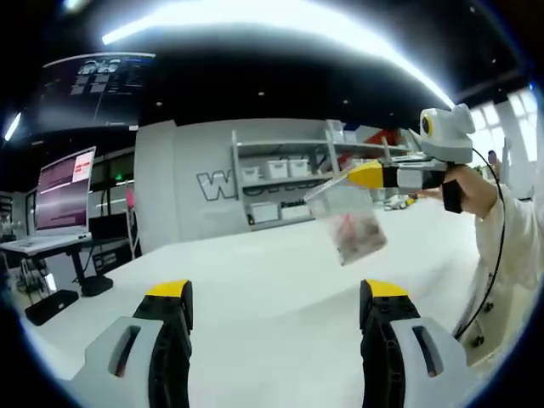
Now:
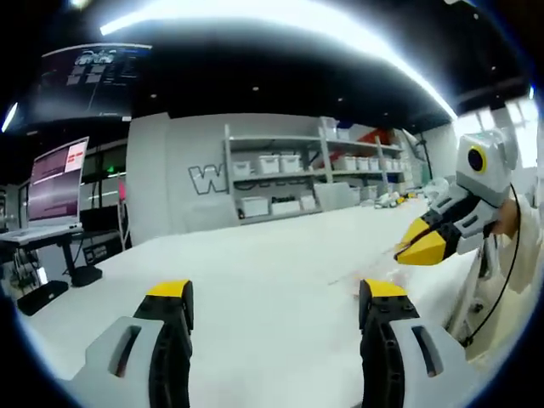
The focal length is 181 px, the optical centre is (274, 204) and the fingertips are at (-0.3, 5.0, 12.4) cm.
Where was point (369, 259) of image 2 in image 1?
[379, 262]
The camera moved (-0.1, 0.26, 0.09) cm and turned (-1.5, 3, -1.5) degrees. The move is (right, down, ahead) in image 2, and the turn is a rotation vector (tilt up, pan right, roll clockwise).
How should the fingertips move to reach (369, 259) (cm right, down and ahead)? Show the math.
In image 1: (379, 262)
Lens distortion: too large to triangulate
Estimated depth ≈ 29.3 cm
Right of the camera ≈ 17.7 cm
Down from the camera ≈ 10.2 cm
Offset = (right, down, depth) - fingertips = (17.7, 10.2, 29.3) - (-0.3, 5.0, 12.4) = (18.0, 5.2, 16.9) cm
Between the fingers? no
